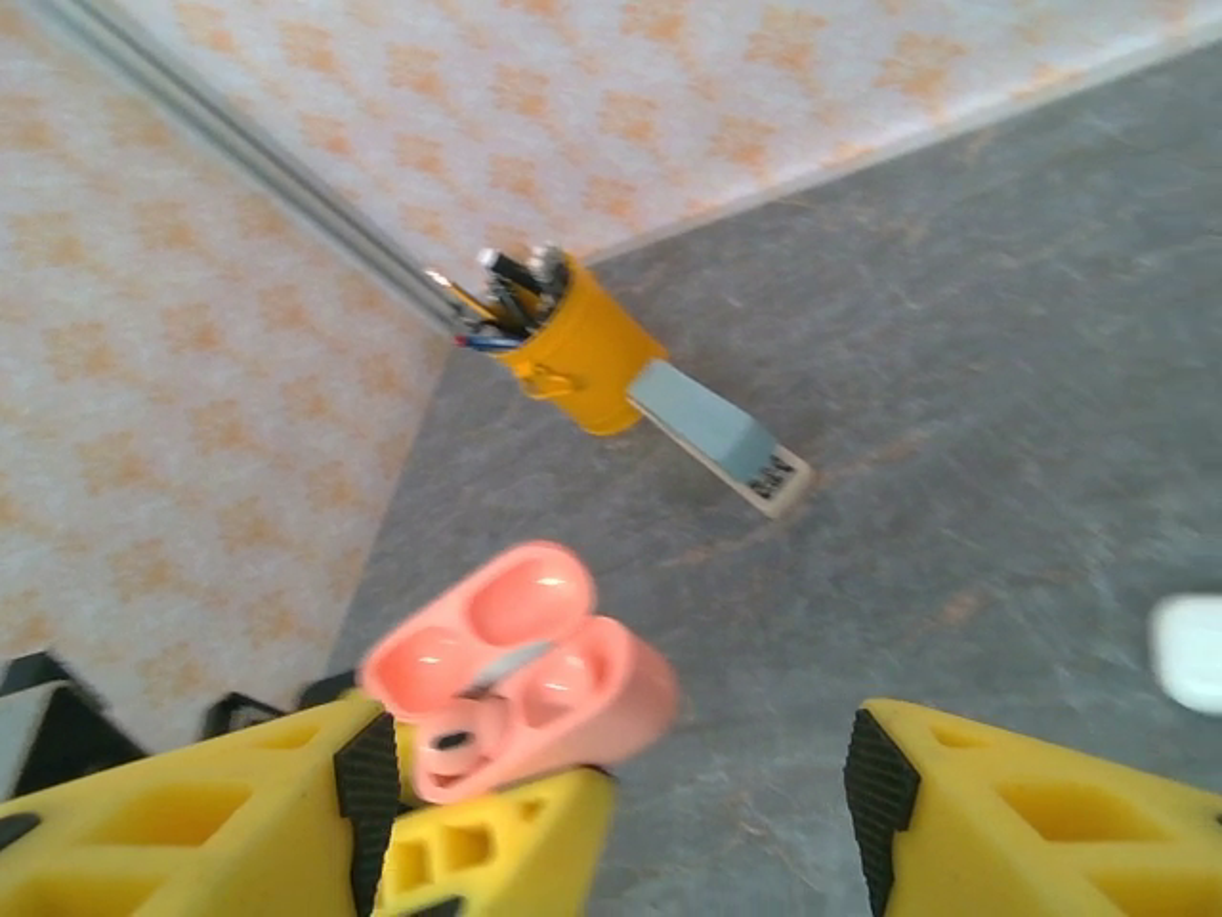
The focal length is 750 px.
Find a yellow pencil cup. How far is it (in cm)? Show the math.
Pixel: (579, 363)
Edges: (554, 402), (625, 312)
Span in the image = √((625 − 554)² + (402 − 312)²) = 115 px
Physical span ≈ 8.4 cm
Distance = focal length × physical span ÷ span in the image = 750 × 8.4 ÷ 115 = 54.8 cm
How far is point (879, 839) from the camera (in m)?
0.083
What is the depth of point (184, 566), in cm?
66.5
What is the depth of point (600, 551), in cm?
53.1
